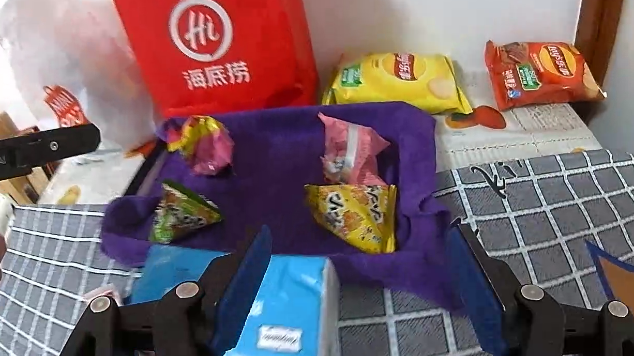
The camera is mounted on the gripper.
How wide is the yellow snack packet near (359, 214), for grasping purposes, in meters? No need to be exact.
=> roughly 0.05 m
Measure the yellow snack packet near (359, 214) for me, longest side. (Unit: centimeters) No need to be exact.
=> My estimate is 7 cm.
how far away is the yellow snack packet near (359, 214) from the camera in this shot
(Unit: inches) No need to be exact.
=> The camera is 10 in from the yellow snack packet near (359, 214).
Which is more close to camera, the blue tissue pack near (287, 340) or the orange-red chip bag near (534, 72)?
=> The nearer one is the blue tissue pack.
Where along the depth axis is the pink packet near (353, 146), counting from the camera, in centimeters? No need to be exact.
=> 30 cm, roughly.
